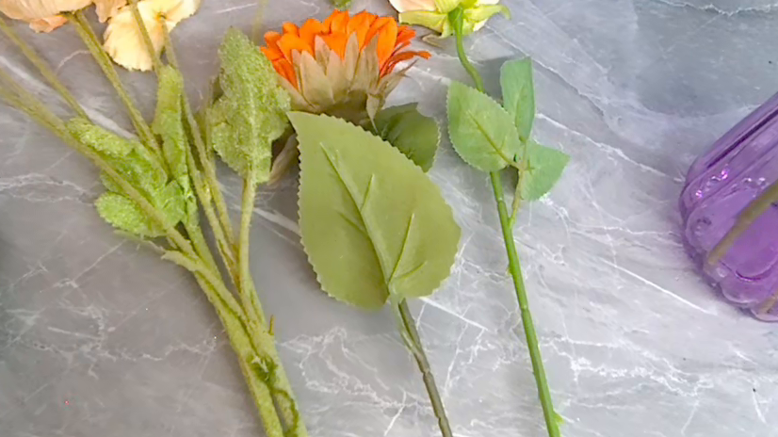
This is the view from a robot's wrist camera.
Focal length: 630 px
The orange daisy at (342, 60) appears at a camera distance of 11.8 in.
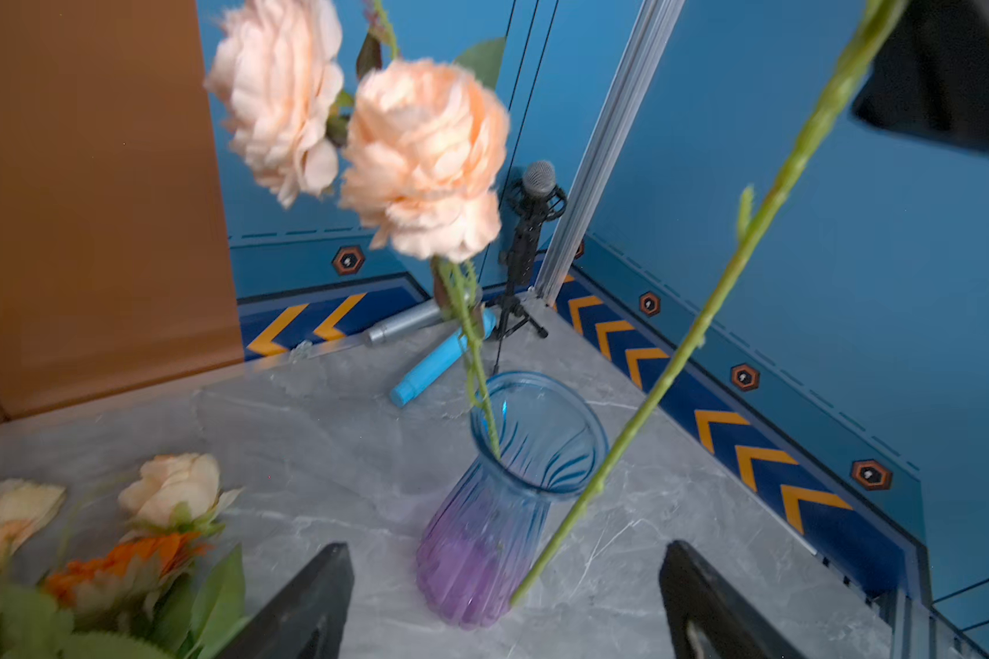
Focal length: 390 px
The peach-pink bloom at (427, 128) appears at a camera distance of 5.4 in.
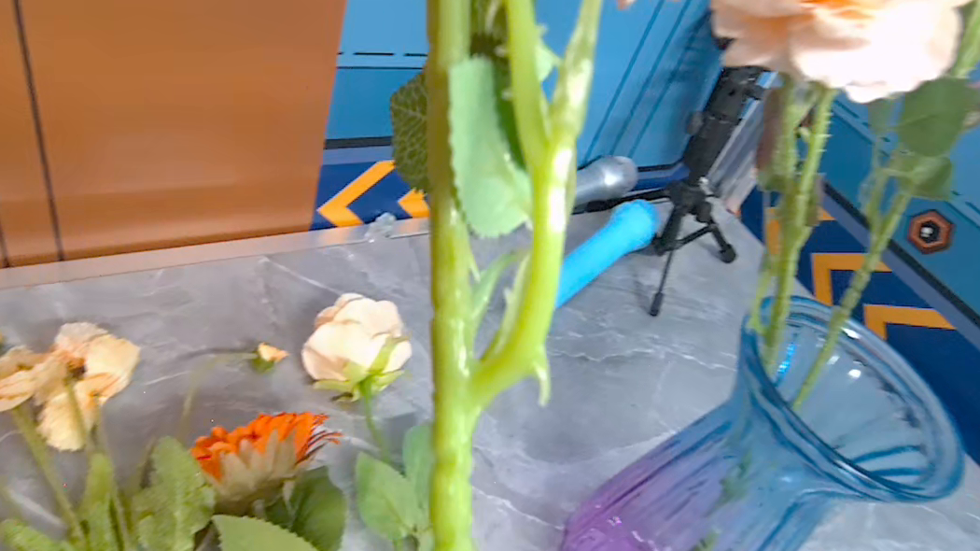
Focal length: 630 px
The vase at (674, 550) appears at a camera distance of 13.1 in.
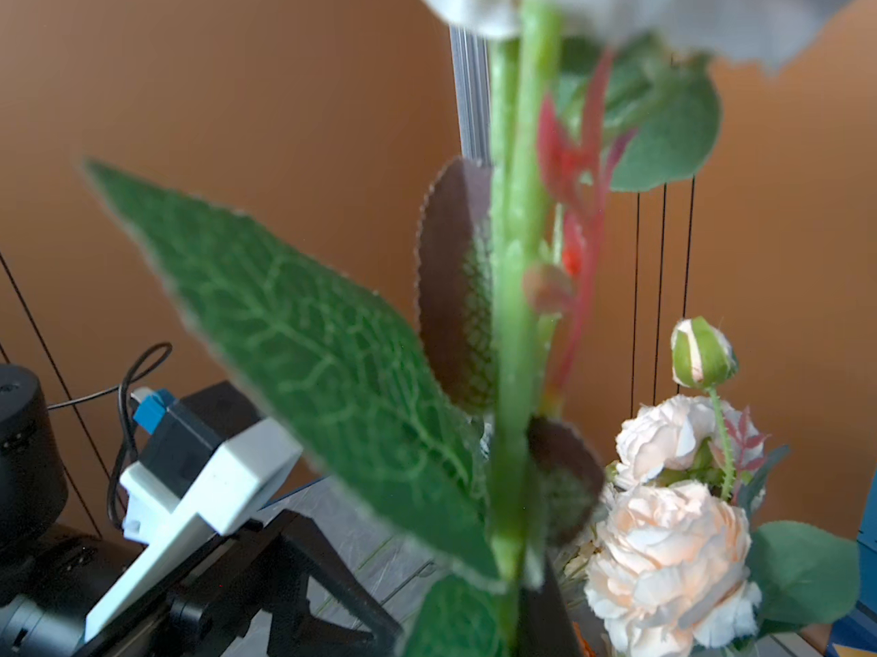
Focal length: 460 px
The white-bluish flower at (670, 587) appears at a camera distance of 6.7 in.
